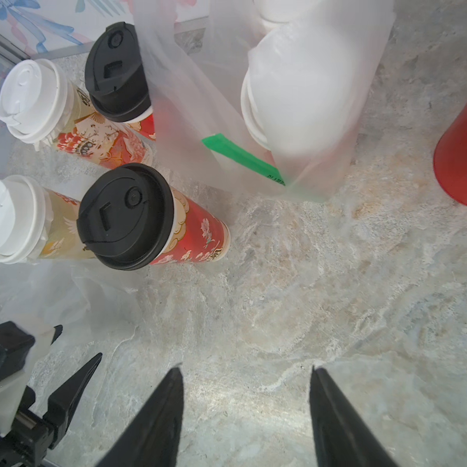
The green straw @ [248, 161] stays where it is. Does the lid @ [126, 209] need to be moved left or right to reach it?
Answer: Right.
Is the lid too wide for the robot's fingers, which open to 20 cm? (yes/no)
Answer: No.
